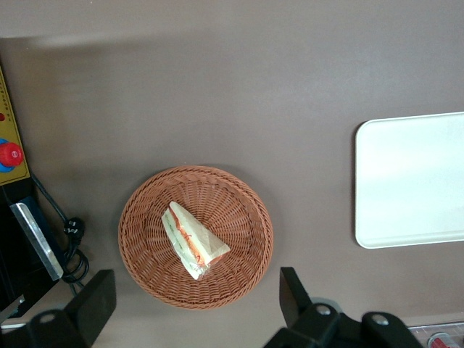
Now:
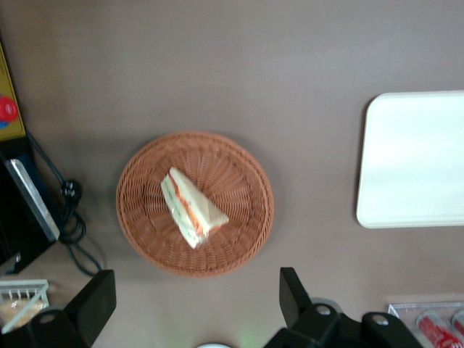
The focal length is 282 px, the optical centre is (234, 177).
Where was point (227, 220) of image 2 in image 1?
[228, 249]
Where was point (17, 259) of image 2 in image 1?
[21, 302]
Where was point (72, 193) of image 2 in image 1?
[74, 231]
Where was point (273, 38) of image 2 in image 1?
[262, 74]
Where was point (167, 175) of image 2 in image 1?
[168, 209]
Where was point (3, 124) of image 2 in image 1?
[9, 168]
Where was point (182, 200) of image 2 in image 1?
[183, 232]
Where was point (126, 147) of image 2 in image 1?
[127, 183]
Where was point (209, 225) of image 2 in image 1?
[211, 256]
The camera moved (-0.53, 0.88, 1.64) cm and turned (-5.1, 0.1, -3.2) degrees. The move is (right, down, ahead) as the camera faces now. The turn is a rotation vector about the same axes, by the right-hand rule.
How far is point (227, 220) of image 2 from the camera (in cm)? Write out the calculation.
Match in image 1: (228, 249)
Lens distortion: small
Without the rotation = (228, 249) rotated by (5.1, -0.1, 3.2) degrees = (224, 222)
Parallax in x = 224 − 227 = -3 px, too small to triangulate
Depth by eye ≈ 54.6 cm
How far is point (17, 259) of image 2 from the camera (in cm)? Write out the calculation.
Match in image 1: (21, 302)
Lens distortion: small
Without the rotation = (21, 302) rotated by (5.1, -0.1, 3.2) degrees = (21, 262)
Parallax in x = 21 − 17 = 4 px, too small to triangulate
Depth by eye ≈ 47.8 cm
